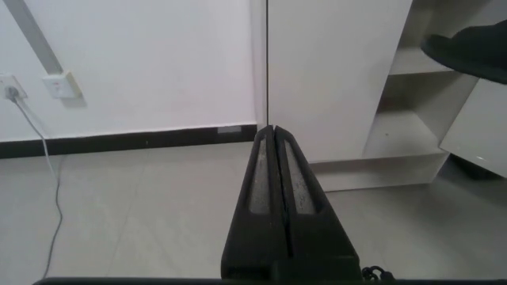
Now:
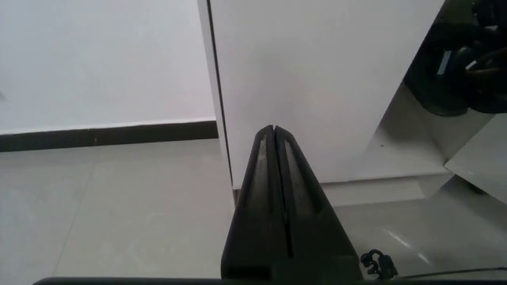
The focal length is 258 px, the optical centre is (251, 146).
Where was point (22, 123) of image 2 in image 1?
[92, 128]
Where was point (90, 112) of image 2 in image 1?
[148, 117]
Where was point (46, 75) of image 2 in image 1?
[121, 86]
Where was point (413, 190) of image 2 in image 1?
[416, 175]
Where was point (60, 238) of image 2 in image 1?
[123, 217]
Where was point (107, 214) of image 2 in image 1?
[160, 198]
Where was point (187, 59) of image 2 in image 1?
[230, 72]
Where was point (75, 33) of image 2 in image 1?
[150, 53]
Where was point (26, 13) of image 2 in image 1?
[120, 40]
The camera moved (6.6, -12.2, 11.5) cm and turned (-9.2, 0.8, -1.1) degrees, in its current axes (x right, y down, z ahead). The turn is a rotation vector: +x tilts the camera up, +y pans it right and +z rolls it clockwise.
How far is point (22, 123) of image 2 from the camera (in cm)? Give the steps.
Same point in image 1: (92, 128)
Lens distortion: small
Without the rotation = (92, 128) rotated by (9.2, -0.8, 1.1) degrees = (84, 82)
Disparity in x = 84 - 22 = 62 px
Pixels from centre = 84 - 251 = -167 px
Depth = (focal length * move right - pixels from centre * move ahead) / disparity = (258 * 6.6 - (-167) * 11.5) / 62 = (1702.8 - (-1920.5)) / 62 = 3623.3 / 62 = 58.4 cm
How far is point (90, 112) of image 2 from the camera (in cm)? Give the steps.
Same point in image 1: (148, 117)
Lens distortion: small
Without the rotation = (148, 117) rotated by (9.2, -0.8, 1.1) degrees = (141, 71)
Disparity in x = 141 - 90 = 51 px
Pixels from centre = 141 - 251 = -110 px
Depth = (focal length * move right - pixels from centre * move ahead) / disparity = (258 * 6.6 - (-110) * 11.5) / 51 = (1702.8 - (-1265)) / 51 = 2967.8 / 51 = 58.2 cm
